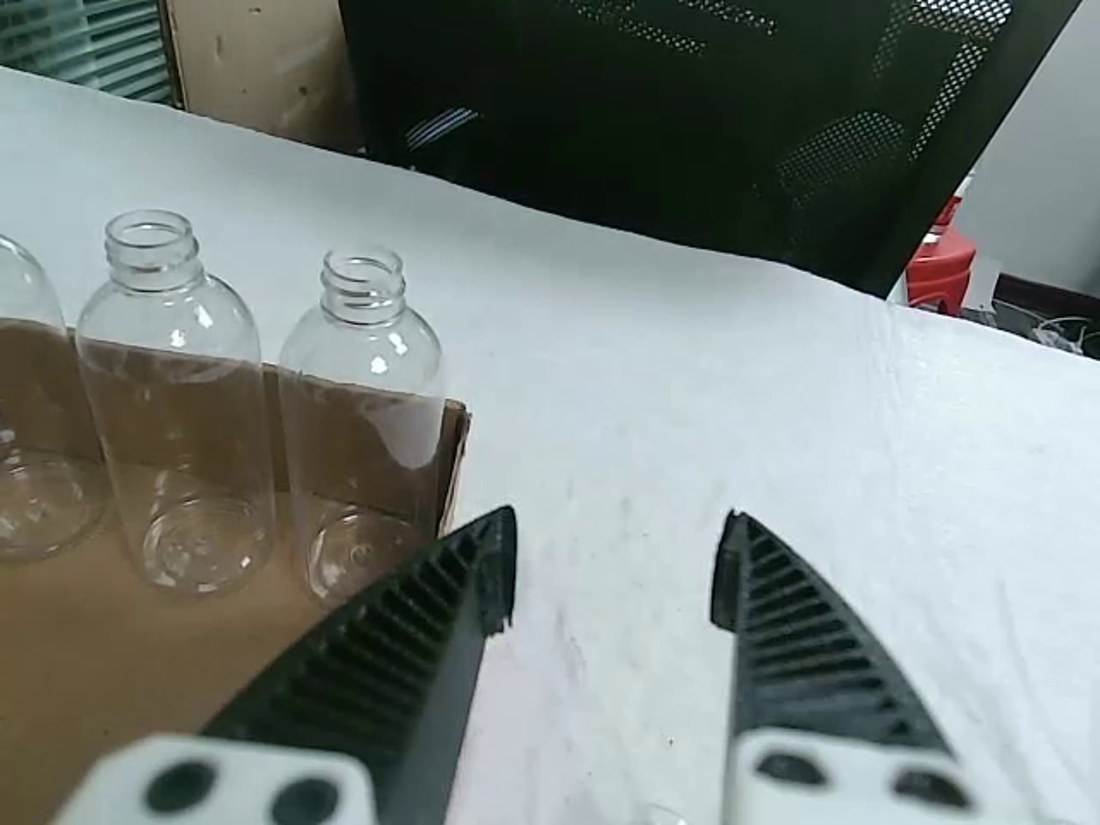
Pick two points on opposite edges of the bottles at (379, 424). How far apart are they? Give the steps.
Physical size: about 4.2 cm
Edges: (284, 429), (440, 421)
Apparent size = sqrt((440 - 284)^2 + (429 - 421)^2) = 156 px
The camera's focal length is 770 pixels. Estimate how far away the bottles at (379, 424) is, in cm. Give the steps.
Depth = focal length * physical size / apparent size = 770 * 4.2 / 156 = 20.7 cm
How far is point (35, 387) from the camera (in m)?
0.24
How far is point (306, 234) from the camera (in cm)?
39.5
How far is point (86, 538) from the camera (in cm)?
24.1
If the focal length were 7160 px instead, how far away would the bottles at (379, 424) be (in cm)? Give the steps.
Depth = focal length * physical size / apparent size = 7160 * 4.2 / 156 = 192.8 cm
